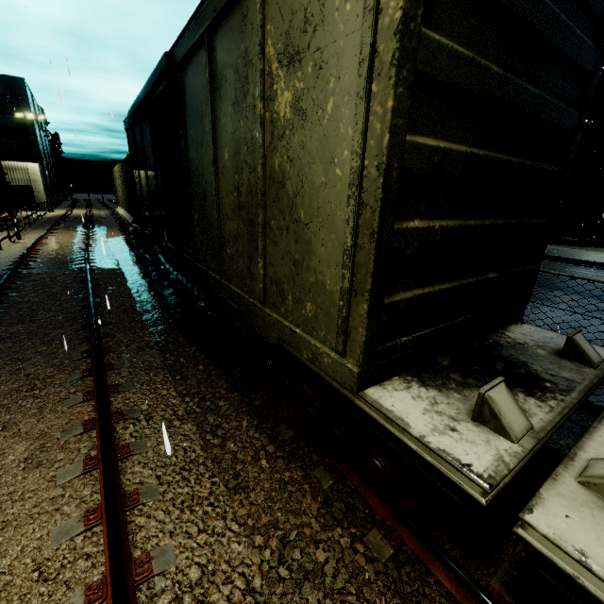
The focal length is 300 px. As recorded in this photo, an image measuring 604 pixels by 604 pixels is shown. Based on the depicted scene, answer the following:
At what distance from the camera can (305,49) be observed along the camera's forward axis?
2.20 metres

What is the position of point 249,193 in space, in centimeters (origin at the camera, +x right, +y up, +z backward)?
(-57, 118, -330)

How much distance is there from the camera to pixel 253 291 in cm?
363

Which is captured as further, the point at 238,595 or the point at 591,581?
the point at 238,595

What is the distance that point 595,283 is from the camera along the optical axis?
13.2 meters

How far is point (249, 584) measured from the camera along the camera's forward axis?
2.43 meters

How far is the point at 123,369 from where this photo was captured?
5113 mm

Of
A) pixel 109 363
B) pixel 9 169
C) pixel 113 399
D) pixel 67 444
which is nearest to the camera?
pixel 67 444

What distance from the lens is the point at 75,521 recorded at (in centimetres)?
273

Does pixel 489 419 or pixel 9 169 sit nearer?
pixel 489 419

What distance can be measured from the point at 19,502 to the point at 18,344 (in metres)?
4.08

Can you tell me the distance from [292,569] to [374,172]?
3.16 meters

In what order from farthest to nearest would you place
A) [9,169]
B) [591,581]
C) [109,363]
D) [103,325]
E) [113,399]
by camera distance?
1. [9,169]
2. [103,325]
3. [109,363]
4. [113,399]
5. [591,581]

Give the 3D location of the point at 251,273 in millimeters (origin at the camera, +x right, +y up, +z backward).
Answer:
(-601, 343, -3594)

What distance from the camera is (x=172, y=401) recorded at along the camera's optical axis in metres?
4.51

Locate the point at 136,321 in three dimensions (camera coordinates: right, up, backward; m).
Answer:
(-3.93, -0.46, -7.16)

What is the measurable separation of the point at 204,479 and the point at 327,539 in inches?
56.4

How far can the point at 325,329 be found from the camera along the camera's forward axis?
255cm

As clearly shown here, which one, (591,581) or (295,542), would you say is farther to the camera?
(295,542)

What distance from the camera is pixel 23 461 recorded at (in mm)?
3357

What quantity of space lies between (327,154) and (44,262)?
562 inches

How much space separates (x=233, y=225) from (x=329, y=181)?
193 cm

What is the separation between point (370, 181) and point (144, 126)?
7773mm
